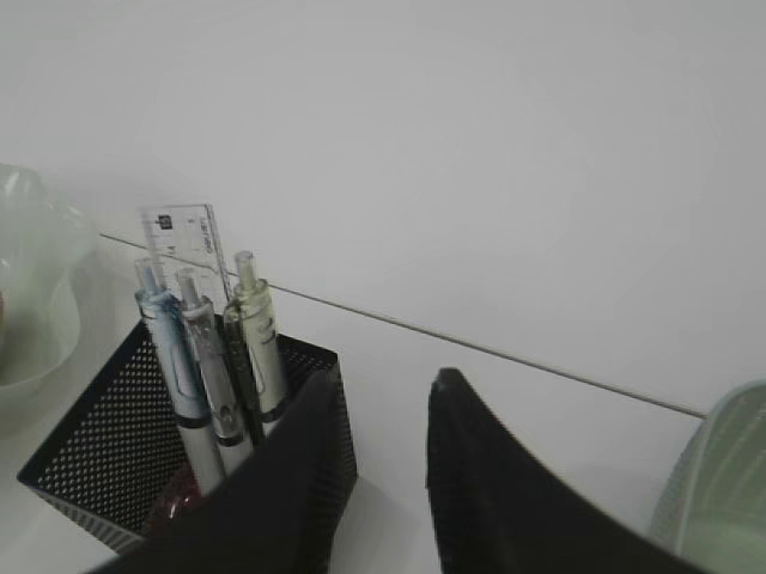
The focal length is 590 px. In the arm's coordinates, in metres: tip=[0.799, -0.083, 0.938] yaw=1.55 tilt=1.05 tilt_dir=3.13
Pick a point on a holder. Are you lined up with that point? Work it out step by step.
Holder: pixel (323, 401)
Spot straight below the gripper: (382, 546)
Offset right in the picture ~ -0.010 m
Offset up in the picture ~ -0.011 m, ignoring height (the point only appears above the landing spot because of the viewpoint)
Picture right, in the arm's axes = (cos(yaw), sin(yaw)) = (cos(1.55), sin(1.55)) = (0.021, 1.000)
Picture up, in the arm's axes = (-sin(yaw), cos(yaw)) = (-1.000, 0.021)
Move = offset right * picture right + offset up * picture up = -0.010 * (0.021, 1.000) + (-0.011) * (-1.000, 0.021) = (0.011, -0.010) m
New position = tip + move = (0.799, -0.083) + (0.011, -0.010) = (0.810, -0.093) m
Distance to move = sqrt(0.011**2 + (-0.010)**2) = 0.015 m
Lined up (within 0.02 m)? 0.015 < 0.02, so yes
